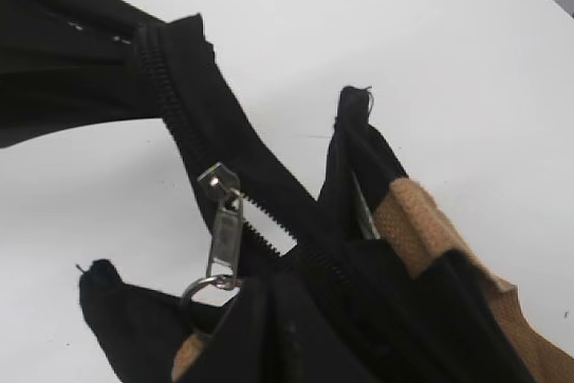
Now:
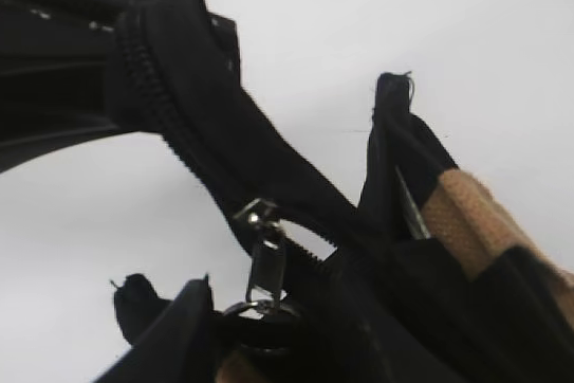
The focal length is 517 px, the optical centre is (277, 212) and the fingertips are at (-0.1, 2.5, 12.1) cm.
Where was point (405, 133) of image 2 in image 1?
[362, 142]
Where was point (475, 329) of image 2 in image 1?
[414, 321]
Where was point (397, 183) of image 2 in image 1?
[353, 187]
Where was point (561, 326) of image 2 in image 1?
[492, 327]
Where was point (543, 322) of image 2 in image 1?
[474, 318]
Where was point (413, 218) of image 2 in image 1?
[366, 220]
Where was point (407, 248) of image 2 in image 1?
[359, 246]
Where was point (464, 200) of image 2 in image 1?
[411, 206]
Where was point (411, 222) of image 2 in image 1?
[364, 224]
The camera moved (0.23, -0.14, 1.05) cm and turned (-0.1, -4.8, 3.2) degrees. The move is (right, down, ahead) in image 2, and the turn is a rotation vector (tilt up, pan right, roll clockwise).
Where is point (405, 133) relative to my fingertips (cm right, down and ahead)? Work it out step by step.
In image 1: (362, 142)
Lens distortion: small
Corrected for the turn = (362, 142) rotated by (0.1, 4.8, -3.2) degrees = (403, 134)
Disparity in x = 403 - 405 = -2 px, too small to triangulate
Depth ≈ 15.0 cm
Right of the camera = (x - centre x) · depth / focal length = (405 - 277) · 15.0 / 517 = 3.7 cm
Down from the camera = (y - centre y) · depth / focal length = (133 - 212) · 15.0 / 517 = -2.3 cm
From the fingertips = (right, down, depth) - fingertips = (3.7, -2.3, 15.0) - (-0.1, 2.5, 12.1) = (3.8, -4.8, 2.9) cm
Between the fingers? no
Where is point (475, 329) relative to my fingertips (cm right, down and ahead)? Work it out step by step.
In image 1: (414, 321)
Lens distortion: small
Corrected for the turn = (414, 321) rotated by (0.1, 4.8, -3.2) degrees = (468, 314)
Disparity in y = 314 - 329 = -15 px
Pixels from centre = 314 - 212 = 102 px
Depth = (focal length · move down - pixels from centre · move ahead) / disparity = (517 · (-0.14) - 102 · 1.05) / (-15) = (-72.38 - 107.1) / (-15) = -179.48 / (-15) = 12.0 cm
Right of the camera = (x - centre x) · depth / focal length = (475 - 277) · 12.0 / 517 = 4.6 cm
Down from the camera = (y - centre y) · depth / focal length = (329 - 212) · 12.0 / 517 = 2.7 cm
From the fingertips = (right, down, depth) - fingertips = (4.6, 2.7, 12.0) - (-0.1, 2.5, 12.1) = (4.7, 0.2, -0.1) cm
Between the fingers? maybe
